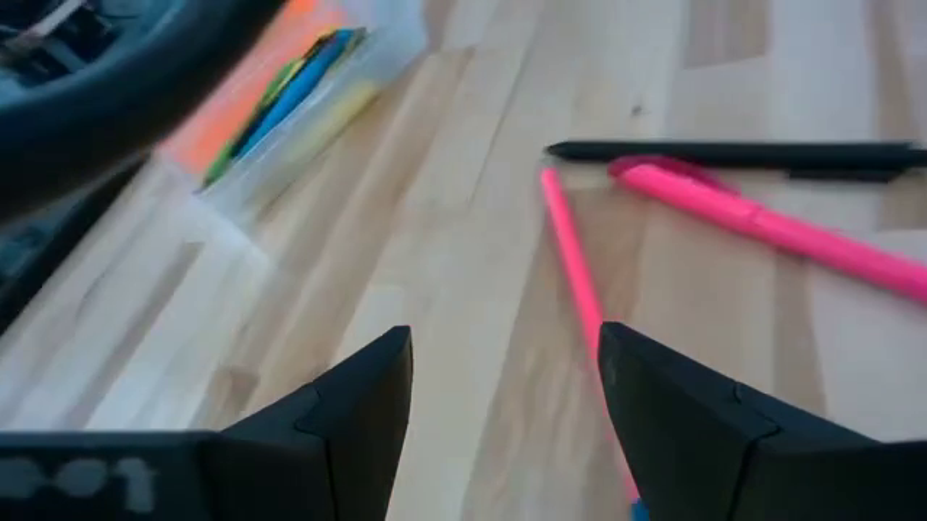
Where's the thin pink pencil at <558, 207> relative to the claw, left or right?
From what I can see, right.
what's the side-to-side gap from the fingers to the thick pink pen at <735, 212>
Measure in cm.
Estimate: 8.7cm right.
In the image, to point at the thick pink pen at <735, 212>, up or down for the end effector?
It's up.
